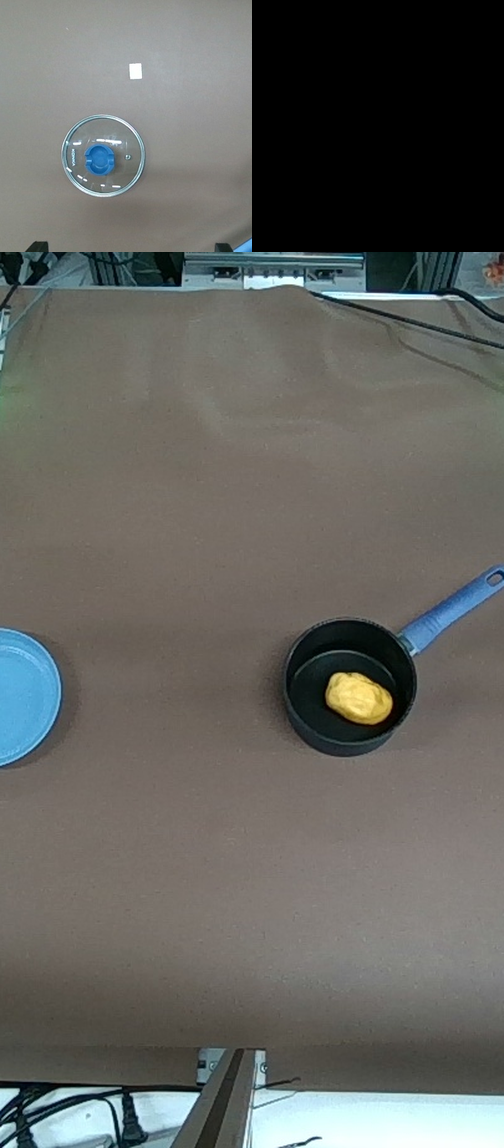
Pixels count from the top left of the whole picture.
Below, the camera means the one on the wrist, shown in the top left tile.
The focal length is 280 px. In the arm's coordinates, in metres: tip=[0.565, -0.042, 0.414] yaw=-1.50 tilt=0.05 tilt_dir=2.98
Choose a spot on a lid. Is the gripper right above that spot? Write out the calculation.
Lid: at (104, 156)
Spot straight below the gripper: (148, 144)
Offset right in the picture ≈ -0.081 m
Offset up in the picture ≈ -0.012 m
Picture right, in the arm's axes = (cos(yaw), sin(yaw)) = (cos(-1.50), sin(-1.50)) = (0.071, -0.997)
Picture up, in the arm's axes = (-sin(yaw), cos(yaw)) = (0.997, 0.071)
Move = offset right × picture right + offset up × picture up = -0.081 × (0.071, -0.997) + (-0.012) × (0.997, 0.071) = (-0.018, 0.080) m
Target = tip + move = (0.565, -0.042) + (-0.018, 0.080) = (0.547, 0.038) m
Length of the move = √((-0.018)² + 0.080²) = 0.082 m
Lined up (within 0.02 m)? 0.082 ≥ 0.02, so no
